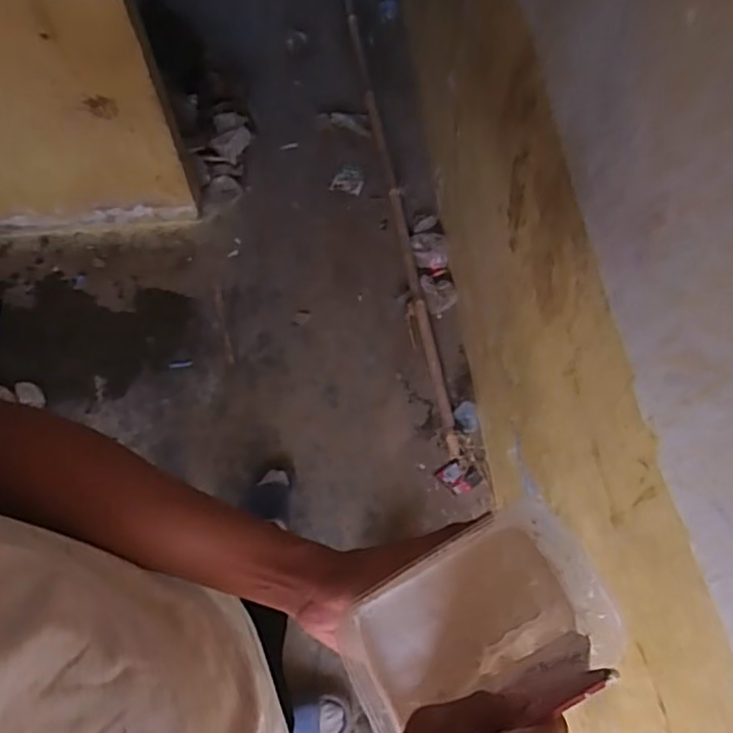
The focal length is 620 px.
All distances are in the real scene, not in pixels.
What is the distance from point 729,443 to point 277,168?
1.629m

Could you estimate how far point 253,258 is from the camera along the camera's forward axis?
177.7cm

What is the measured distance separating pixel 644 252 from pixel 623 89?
20.4cm

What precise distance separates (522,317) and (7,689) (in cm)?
102.7

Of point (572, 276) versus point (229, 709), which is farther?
point (572, 276)

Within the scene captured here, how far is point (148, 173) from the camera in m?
1.620

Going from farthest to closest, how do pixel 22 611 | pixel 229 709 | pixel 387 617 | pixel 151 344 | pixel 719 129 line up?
pixel 151 344, pixel 719 129, pixel 387 617, pixel 229 709, pixel 22 611

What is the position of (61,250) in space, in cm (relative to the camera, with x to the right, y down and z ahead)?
(-87.9, -33.3, 175.9)

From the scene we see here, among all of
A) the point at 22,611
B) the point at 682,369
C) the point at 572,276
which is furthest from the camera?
the point at 572,276

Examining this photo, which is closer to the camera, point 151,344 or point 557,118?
point 557,118

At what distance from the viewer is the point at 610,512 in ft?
2.799

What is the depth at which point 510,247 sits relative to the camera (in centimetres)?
117.9

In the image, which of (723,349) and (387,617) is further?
(723,349)

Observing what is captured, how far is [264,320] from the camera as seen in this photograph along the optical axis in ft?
5.504

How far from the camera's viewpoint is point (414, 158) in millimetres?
1864

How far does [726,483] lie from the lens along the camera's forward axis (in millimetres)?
589

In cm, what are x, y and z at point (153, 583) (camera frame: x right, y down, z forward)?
(-14.3, 14.5, 41.2)

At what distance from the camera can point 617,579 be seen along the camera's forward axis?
0.844 metres

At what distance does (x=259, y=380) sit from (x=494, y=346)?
621 millimetres

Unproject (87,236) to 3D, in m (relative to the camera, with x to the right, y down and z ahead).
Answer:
(-0.811, -0.379, 1.774)

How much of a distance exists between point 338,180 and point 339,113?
27.1cm

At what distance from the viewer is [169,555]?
0.412m

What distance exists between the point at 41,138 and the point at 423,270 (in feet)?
3.362
